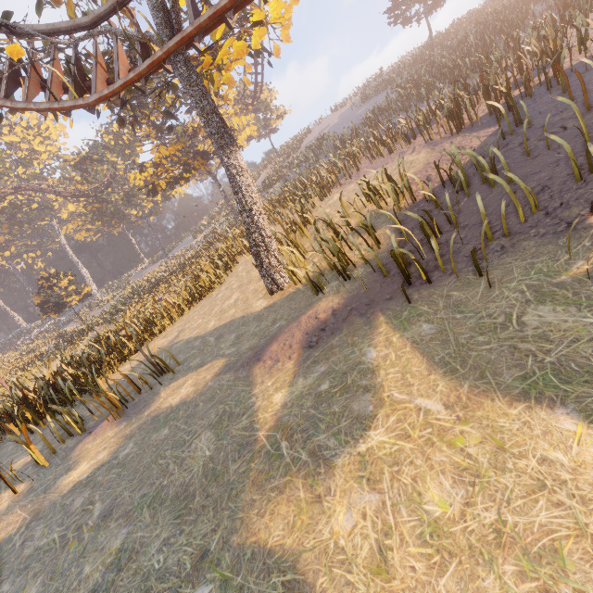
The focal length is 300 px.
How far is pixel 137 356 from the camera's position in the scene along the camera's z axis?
12.0 metres

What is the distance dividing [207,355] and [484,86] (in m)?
11.6

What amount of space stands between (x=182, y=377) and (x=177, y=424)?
2.22 metres

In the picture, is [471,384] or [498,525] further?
[471,384]

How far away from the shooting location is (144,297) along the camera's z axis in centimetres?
2559

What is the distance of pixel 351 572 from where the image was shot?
7.31ft

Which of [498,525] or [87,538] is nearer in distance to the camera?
[498,525]

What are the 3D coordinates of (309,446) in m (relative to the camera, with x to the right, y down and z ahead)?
(0.15, 1.78, 3.52)

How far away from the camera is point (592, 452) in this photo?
2.20 meters

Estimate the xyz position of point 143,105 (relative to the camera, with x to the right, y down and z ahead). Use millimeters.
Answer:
(-12227, -15256, 23641)

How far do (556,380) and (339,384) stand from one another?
239cm

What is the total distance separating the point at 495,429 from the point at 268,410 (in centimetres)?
295

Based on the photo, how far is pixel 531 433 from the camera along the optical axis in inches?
98.7

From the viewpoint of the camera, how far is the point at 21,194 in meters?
42.4

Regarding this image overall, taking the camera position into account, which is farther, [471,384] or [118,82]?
[118,82]

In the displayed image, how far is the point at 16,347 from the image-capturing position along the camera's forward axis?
5634 centimetres

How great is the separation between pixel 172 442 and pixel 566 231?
6.97 meters

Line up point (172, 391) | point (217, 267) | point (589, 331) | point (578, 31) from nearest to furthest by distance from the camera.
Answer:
point (589, 331)
point (172, 391)
point (578, 31)
point (217, 267)

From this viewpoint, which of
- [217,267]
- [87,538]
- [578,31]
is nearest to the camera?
[87,538]

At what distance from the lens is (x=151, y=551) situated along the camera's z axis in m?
3.24

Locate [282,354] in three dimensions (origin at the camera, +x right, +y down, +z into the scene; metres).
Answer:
(-0.28, 1.15, 5.87)

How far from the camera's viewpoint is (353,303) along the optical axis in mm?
5977

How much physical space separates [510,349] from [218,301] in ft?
34.6
